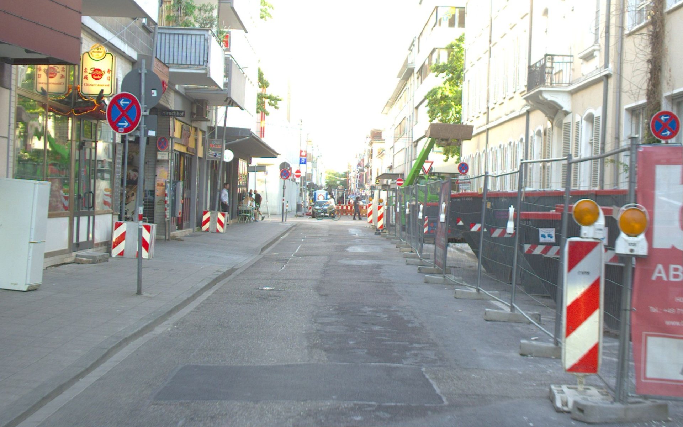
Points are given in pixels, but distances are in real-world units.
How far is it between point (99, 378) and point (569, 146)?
29.0 m

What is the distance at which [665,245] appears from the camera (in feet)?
28.1

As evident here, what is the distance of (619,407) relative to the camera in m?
9.12

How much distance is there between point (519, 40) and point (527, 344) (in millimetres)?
36956

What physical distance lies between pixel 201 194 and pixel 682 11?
20263 millimetres

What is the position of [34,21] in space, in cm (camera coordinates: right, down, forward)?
(-371, -226, 1484)

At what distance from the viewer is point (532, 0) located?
46.2m

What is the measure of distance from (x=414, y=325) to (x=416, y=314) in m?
1.56

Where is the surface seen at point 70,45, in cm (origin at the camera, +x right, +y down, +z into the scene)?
(-351, -212, 1590)

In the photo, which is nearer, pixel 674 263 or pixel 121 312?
pixel 674 263

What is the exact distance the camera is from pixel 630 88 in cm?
3022

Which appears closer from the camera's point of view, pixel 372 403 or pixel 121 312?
pixel 372 403

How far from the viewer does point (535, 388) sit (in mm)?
10731

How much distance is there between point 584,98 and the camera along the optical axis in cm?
3528

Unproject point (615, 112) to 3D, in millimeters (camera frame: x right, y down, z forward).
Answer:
(7070, -2439, 31136)

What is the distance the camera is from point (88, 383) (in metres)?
10.5

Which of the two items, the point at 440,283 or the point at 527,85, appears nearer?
the point at 440,283

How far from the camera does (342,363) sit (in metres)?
12.0

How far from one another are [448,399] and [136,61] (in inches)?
720

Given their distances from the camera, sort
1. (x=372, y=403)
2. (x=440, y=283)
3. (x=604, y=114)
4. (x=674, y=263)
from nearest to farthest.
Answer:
(x=674, y=263) → (x=372, y=403) → (x=440, y=283) → (x=604, y=114)

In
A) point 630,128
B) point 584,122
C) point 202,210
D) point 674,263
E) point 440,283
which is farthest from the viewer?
point 202,210

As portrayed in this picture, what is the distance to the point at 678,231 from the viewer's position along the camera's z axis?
8.53 metres

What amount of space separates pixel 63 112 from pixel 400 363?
34.6 ft
